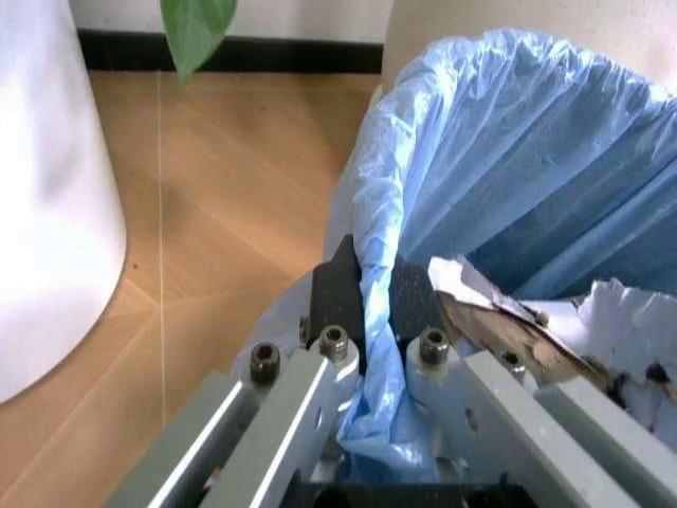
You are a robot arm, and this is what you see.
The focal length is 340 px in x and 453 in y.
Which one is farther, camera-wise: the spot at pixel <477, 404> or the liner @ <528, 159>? the liner @ <528, 159>
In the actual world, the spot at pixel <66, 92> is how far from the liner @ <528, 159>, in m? 0.399 meters
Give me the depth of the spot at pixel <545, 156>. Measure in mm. 185 millimeters
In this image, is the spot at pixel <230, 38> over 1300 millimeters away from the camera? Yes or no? no
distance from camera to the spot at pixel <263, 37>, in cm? 76.0 centimeters
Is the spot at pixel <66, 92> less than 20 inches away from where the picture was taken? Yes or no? yes
